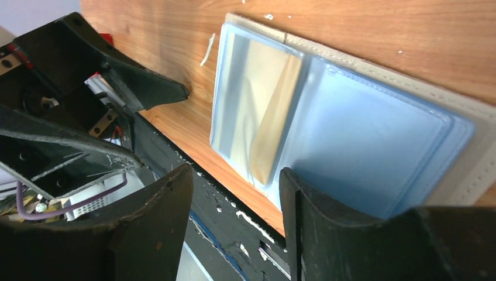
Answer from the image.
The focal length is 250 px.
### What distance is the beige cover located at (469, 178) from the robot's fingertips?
About 105 millimeters

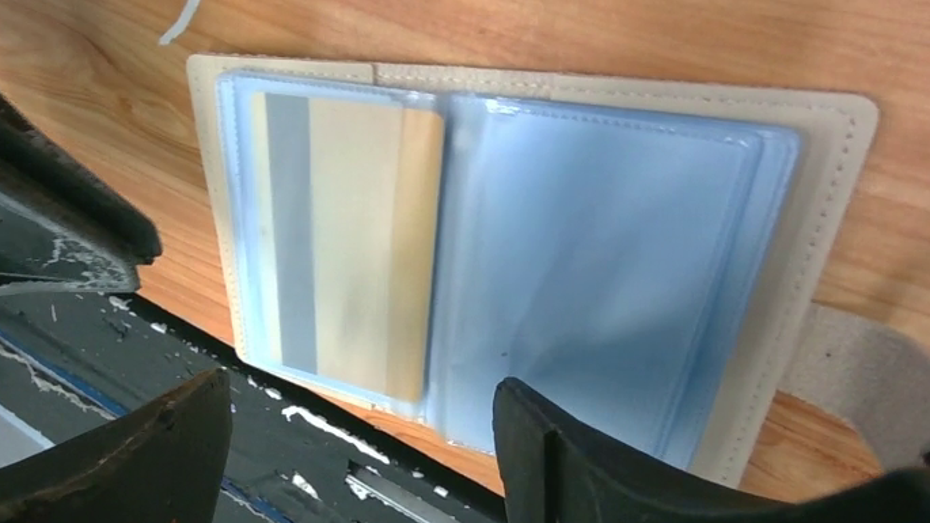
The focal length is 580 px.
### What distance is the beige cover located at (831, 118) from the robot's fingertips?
About 113 millimeters

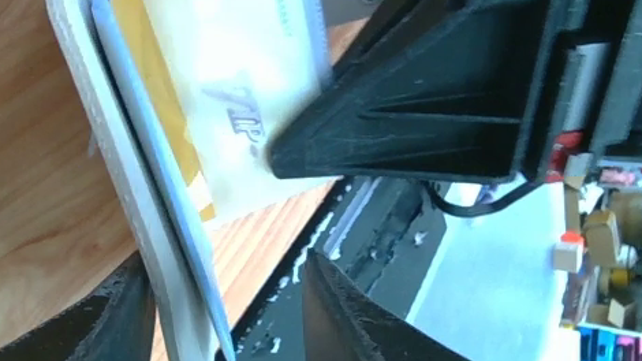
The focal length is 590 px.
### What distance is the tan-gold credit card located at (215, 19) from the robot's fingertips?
About 68 millimeters

